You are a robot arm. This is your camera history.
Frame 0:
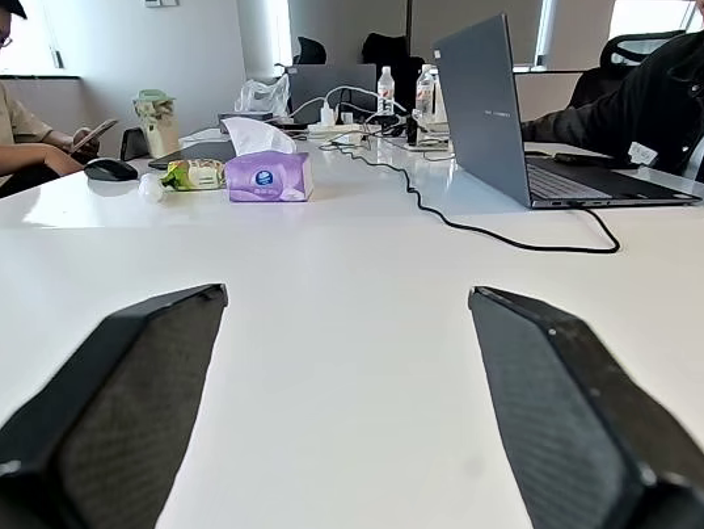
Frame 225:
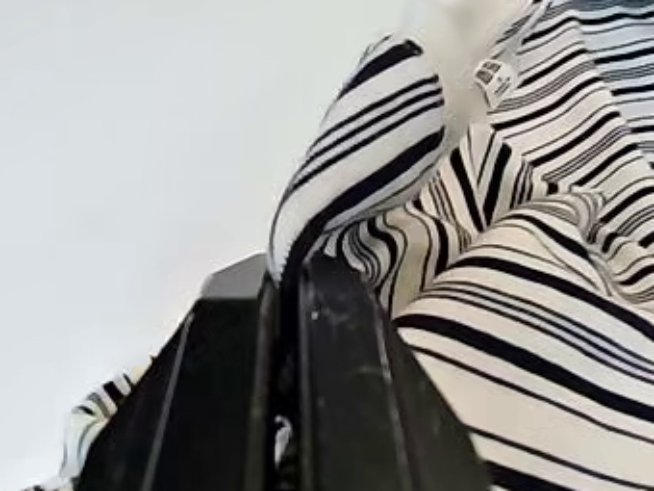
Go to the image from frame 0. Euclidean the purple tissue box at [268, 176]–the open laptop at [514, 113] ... 0.339 m.
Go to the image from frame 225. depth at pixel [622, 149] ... 0.253 m.
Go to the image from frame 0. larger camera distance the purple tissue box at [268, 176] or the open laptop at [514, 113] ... The purple tissue box.
